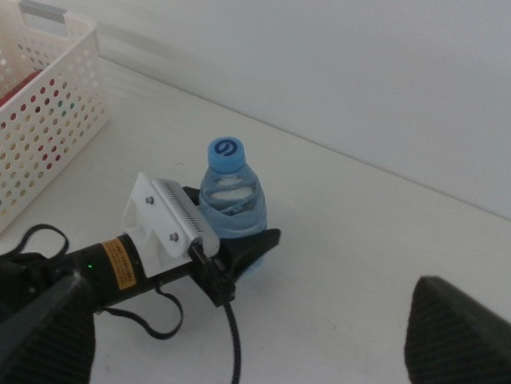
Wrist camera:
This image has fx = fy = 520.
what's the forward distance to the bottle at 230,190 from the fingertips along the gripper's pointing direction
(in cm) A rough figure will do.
around 32cm

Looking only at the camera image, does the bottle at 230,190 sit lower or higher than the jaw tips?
higher

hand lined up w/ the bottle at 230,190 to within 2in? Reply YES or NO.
NO

